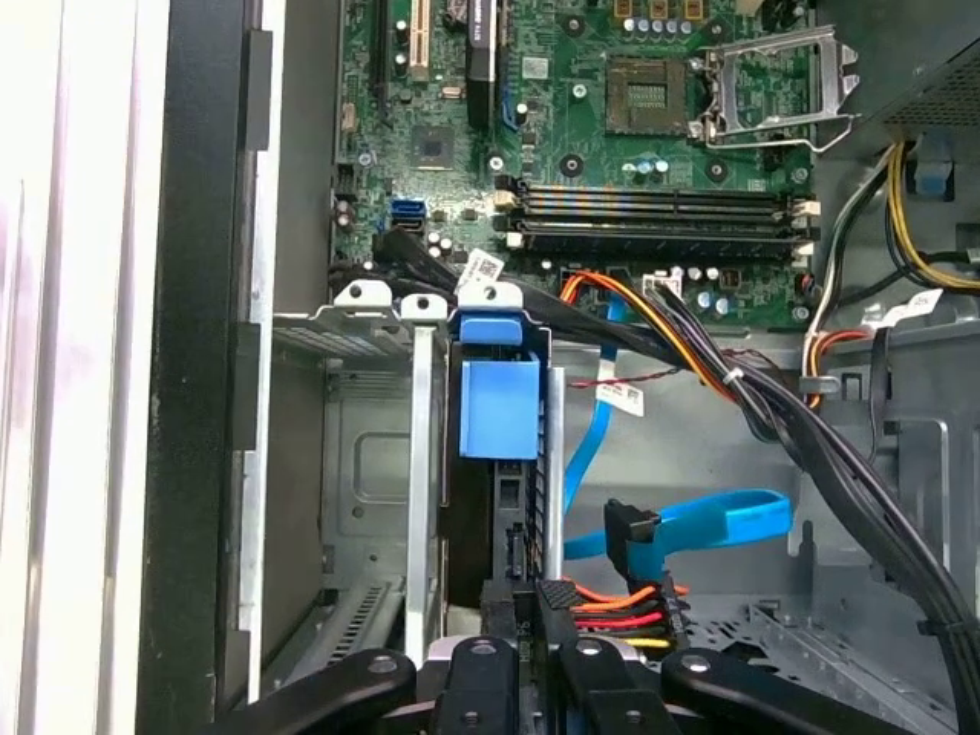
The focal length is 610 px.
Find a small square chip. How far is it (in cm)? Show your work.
Location: (434, 141)
Opposite edges: (433, 126), (433, 169)
Apparent size = 169 − 126 = 43 px
Real size ≈ 2.2 cm
Distance from the camera = focal length × real size / apparent size = 610 × 2.2 / 43 = 31.2 cm
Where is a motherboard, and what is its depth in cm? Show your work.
Location: (522, 130)
Opposite edges: (337, 164), (809, 164)
Apparent size = 809 − 337 = 472 px
Real size ≈ 23.9 cm
Distance from the camera = focal length × real size / apparent size = 610 × 23.9 / 472 = 30.9 cm
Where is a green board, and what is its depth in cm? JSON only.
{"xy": [556, 54], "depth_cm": 31.3}
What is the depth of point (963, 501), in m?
0.208
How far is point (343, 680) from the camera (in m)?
0.103
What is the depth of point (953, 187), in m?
0.323
